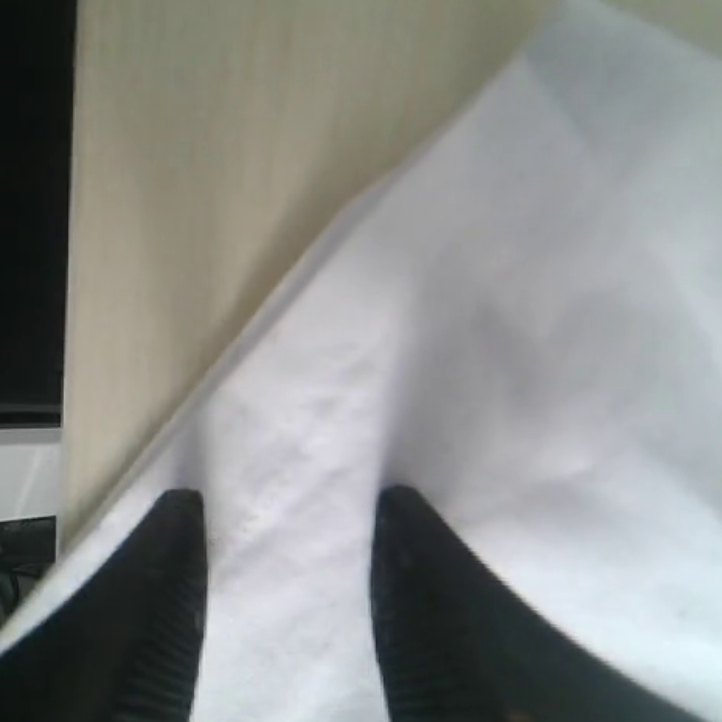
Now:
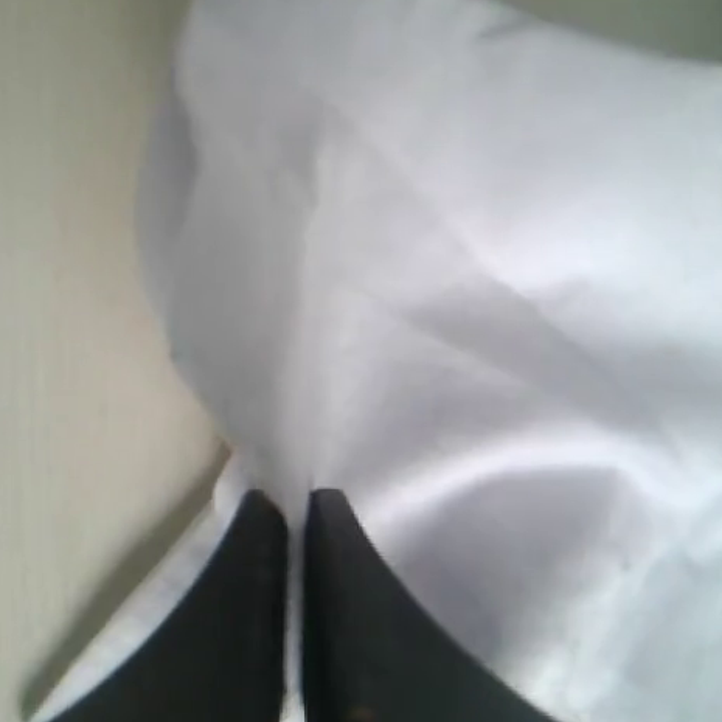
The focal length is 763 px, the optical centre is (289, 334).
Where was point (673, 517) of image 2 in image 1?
out of view
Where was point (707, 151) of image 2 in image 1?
out of view
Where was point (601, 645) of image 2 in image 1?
out of view
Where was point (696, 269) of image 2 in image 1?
out of view
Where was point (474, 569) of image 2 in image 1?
out of view
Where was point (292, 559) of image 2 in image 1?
on the gripper
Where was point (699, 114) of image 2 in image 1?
out of view
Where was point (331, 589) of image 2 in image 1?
on the gripper
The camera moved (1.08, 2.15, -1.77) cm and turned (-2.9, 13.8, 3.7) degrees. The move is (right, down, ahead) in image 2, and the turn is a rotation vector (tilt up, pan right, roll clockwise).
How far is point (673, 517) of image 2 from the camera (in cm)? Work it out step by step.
Match in image 1: out of view, so can't triangulate
Estimated depth: about 15.3 cm
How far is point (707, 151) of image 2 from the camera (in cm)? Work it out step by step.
Match in image 1: out of view, so can't triangulate
Estimated depth: about 14.5 cm
